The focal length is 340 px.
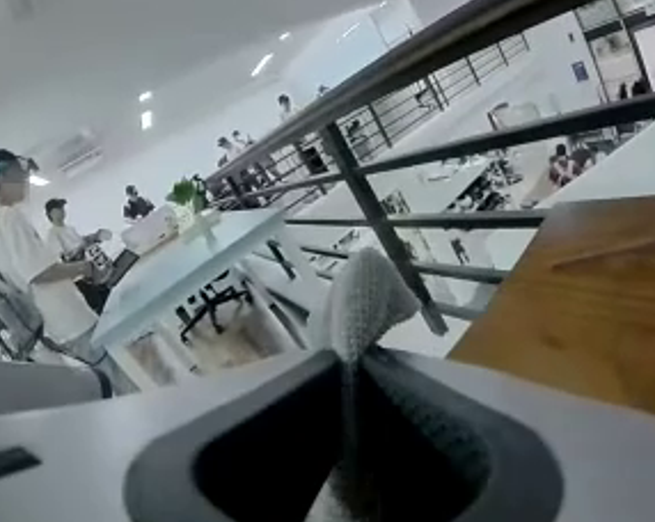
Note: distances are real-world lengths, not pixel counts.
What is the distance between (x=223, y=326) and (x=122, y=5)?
2.927 m

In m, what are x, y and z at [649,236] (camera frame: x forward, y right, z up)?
(0.243, 0.289, 0.007)

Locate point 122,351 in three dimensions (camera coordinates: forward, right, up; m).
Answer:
(1.062, -0.658, -0.313)

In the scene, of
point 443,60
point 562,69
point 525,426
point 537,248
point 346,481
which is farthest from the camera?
point 562,69

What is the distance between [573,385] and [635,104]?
38.3 cm

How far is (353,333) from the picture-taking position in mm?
109

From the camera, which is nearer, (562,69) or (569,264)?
(569,264)

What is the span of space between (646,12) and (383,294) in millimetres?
6841

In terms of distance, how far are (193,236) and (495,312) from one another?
5.523ft

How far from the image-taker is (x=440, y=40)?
454 mm

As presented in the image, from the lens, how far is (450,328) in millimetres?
1195

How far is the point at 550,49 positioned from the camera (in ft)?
14.850

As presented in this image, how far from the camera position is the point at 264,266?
2.706m

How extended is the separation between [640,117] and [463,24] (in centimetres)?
28.5

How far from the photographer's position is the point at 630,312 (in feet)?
0.696

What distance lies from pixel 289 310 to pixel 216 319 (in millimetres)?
799

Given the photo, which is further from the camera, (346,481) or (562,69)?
(562,69)

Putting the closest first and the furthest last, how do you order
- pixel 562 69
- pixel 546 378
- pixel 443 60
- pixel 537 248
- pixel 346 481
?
1. pixel 346 481
2. pixel 546 378
3. pixel 537 248
4. pixel 443 60
5. pixel 562 69

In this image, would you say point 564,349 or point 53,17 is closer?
point 564,349

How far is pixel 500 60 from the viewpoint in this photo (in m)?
4.706

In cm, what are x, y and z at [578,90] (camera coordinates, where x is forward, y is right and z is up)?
(457.4, 432.8, 273.7)

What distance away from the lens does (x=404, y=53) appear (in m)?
0.528

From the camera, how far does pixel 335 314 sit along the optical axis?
0.370ft
